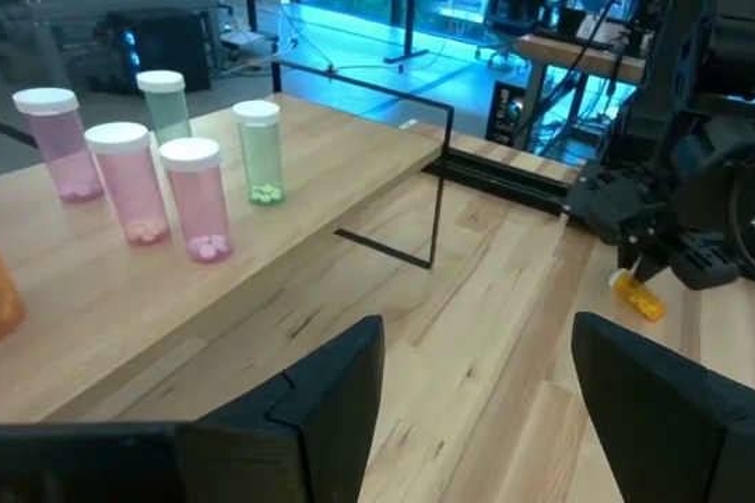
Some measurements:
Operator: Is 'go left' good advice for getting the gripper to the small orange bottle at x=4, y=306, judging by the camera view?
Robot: yes
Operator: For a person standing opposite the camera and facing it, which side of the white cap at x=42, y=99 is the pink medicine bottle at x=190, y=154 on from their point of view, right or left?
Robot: left
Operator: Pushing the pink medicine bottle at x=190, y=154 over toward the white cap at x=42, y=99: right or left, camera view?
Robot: left
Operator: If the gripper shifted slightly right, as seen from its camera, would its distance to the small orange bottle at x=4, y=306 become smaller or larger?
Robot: larger
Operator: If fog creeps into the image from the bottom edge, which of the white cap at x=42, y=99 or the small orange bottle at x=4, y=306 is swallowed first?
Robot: the small orange bottle
